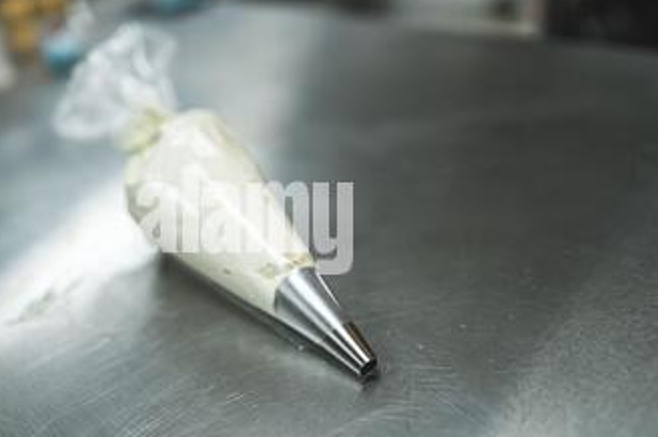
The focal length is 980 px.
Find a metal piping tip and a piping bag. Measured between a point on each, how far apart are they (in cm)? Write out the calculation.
Metal piping tip: at (323, 321), depth ≈ 42.5 cm
Piping bag: at (203, 189), depth ≈ 46.2 cm
Gap in the image plane ≈ 8.0 cm
Depth gap = 46.2 - 42.5 = 3.7 cm
Distance = √(gap in the image plane² + depth gap²) = √(8.0² + 3.7²) = 8.8 cm
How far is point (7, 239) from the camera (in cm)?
56.0
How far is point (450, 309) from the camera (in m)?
0.447
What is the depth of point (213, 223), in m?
0.456
